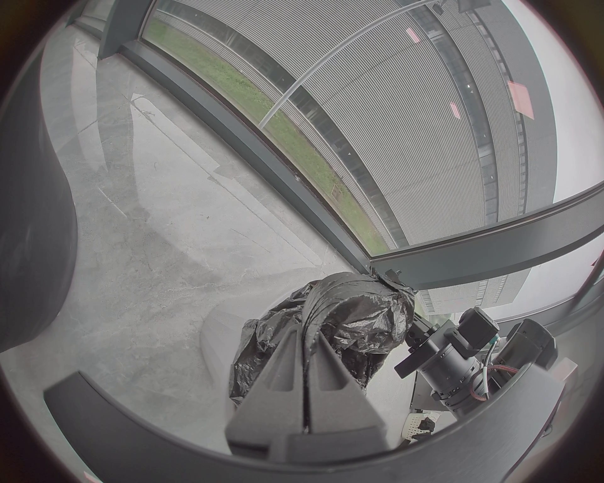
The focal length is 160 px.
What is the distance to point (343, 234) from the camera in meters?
0.624

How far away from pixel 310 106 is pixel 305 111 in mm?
21

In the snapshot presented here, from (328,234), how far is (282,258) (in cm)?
21.3

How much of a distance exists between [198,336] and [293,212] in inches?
16.95

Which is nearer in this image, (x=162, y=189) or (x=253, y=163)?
(x=162, y=189)

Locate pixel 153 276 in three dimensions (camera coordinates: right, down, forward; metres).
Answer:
(-0.276, 0.062, 0.235)

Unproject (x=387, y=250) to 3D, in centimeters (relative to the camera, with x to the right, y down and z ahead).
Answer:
(38.8, 3.2, 69.0)

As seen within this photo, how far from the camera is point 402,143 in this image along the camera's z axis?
0.358m

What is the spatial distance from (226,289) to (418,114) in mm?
645

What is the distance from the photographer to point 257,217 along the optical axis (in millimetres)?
428

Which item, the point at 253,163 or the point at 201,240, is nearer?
the point at 201,240

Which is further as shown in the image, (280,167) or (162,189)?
(280,167)

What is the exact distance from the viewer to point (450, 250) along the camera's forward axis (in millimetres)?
490

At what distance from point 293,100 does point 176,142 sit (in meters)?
0.321

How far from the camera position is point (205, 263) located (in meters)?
0.313

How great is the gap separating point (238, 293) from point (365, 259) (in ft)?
1.859

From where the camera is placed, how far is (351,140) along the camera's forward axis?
1.295ft

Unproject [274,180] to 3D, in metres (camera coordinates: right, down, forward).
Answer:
(-0.084, -0.188, 0.467)

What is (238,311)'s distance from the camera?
0.336m

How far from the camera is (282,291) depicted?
0.432 metres

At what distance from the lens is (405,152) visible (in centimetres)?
37.0
